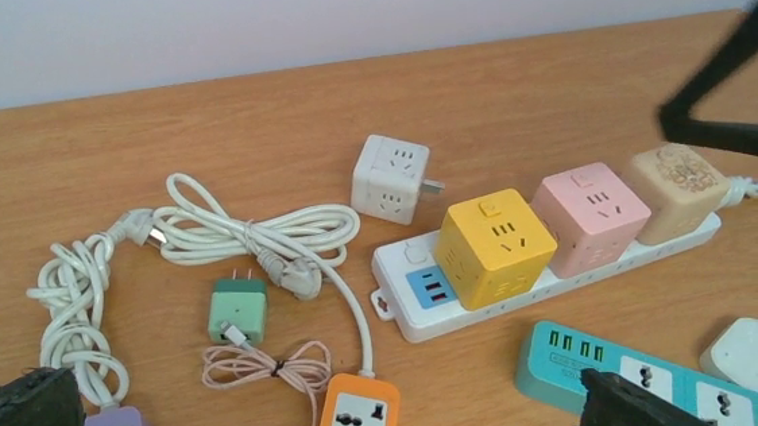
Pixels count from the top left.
Prompt: Someone sees this photo reflected in a mirror. Which half, left or right, should they look at to find the beige cube at (672,179)?
1: right
2: left
Response: 2: left

Prompt: If a person has spotted the small white adapter at (390,179), is looking leftward in the picture the right advice for finding the beige cube at (672,179)?
1: yes
2: no
Response: 2: no

Prompt: Relative to the teal power strip at (556,352), which way, left or right in the camera view, is the gripper's sideways misalignment?
1: right
2: left
Response: 2: left

Prompt: Would it be false to say the small white adapter at (390,179) is to the left of the teal power strip at (556,352) from the camera's view?
1: yes
2: no
Response: 2: no

